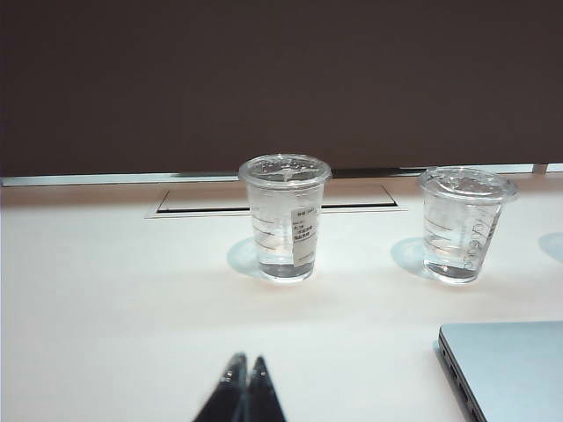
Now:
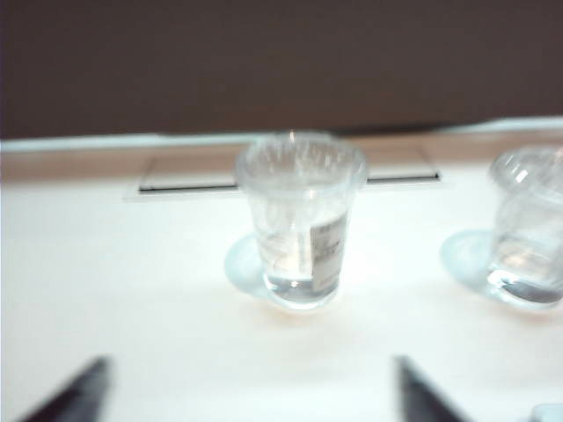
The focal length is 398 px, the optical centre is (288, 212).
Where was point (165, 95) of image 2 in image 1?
[180, 141]
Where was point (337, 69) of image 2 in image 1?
[317, 124]
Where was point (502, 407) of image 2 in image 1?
[424, 334]
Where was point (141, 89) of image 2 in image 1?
[161, 136]
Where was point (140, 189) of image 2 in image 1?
[157, 210]
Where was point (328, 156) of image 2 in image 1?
[304, 165]
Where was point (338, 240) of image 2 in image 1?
[311, 225]
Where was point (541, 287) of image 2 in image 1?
[457, 265]
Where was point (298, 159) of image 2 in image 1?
[283, 167]
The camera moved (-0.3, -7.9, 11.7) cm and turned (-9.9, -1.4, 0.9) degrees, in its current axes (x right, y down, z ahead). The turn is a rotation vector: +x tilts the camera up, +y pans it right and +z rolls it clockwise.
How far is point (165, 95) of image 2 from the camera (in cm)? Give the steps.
Match in image 1: (180, 141)
Lens distortion: small
Without the rotation = (180, 141) rotated by (9.9, 1.4, -0.9) degrees = (184, 69)
Disparity in y = 69 - 95 = -26 px
Pixels from centre = 69 - 212 = -143 px
Depth = (focal length * move down - pixels from centre * move ahead) / disparity = (398 * (-7.9) - (-143) * 11.7) / (-26) = (-3144.2 - (-1673.1)) / (-26) = -1471.1 / (-26) = 56.6 cm
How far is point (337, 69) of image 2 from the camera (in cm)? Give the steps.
Match in image 1: (317, 124)
Lens distortion: small
Without the rotation = (317, 124) rotated by (9.9, 1.4, -0.9) degrees = (327, 47)
Disparity in y = 47 - 69 = -22 px
Pixels from centre = 47 - 212 = -165 px
Depth = (focal length * move down - pixels from centre * move ahead) / disparity = (398 * (-7.9) - (-165) * 11.7) / (-22) = (-3144.2 - (-1930.5)) / (-22) = -1213.7 / (-22) = 55.2 cm
